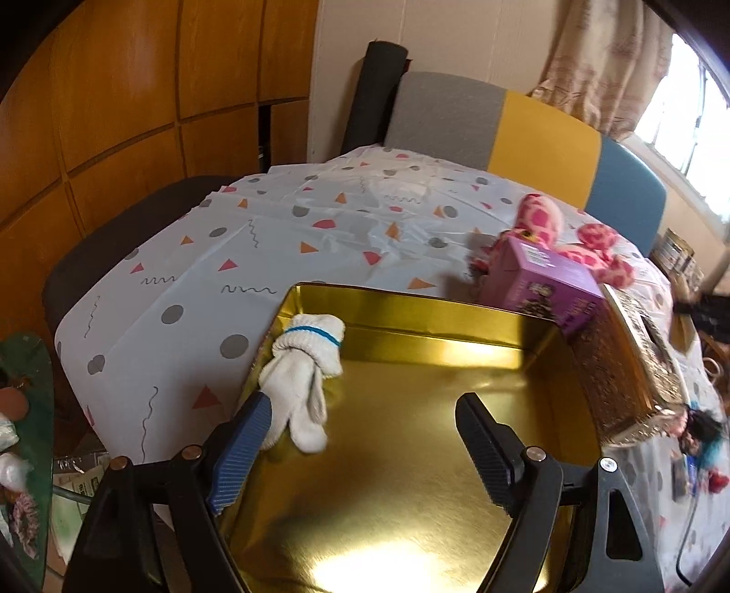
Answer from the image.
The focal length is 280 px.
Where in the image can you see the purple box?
(542, 283)
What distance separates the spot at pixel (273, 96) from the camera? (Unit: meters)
0.857 metres
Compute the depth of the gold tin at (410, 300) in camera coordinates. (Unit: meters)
0.259 metres
